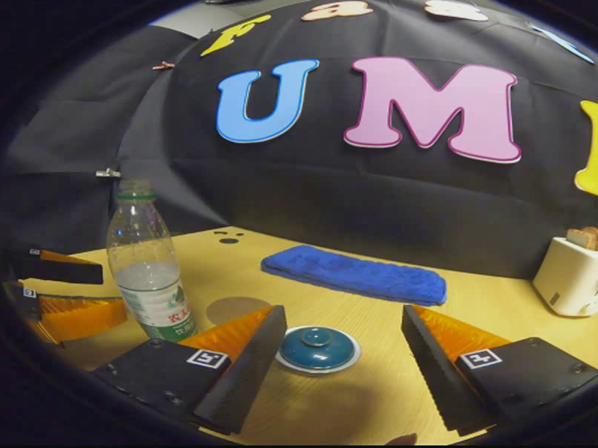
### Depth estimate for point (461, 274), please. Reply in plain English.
From the look of it, point (461, 274) is 41.2 cm from the camera.

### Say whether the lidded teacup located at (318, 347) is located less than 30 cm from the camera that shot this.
Yes.

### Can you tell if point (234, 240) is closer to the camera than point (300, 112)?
No.

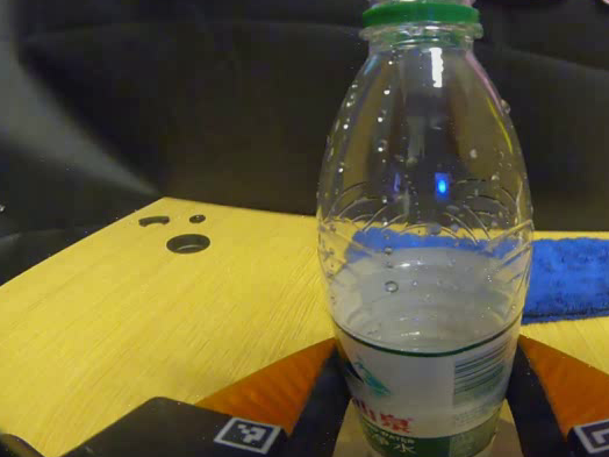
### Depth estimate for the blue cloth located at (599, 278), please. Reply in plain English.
From the look of it, the blue cloth located at (599, 278) is 24.7 cm from the camera.

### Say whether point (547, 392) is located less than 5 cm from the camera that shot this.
No.

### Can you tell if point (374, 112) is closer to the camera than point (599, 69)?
Yes.

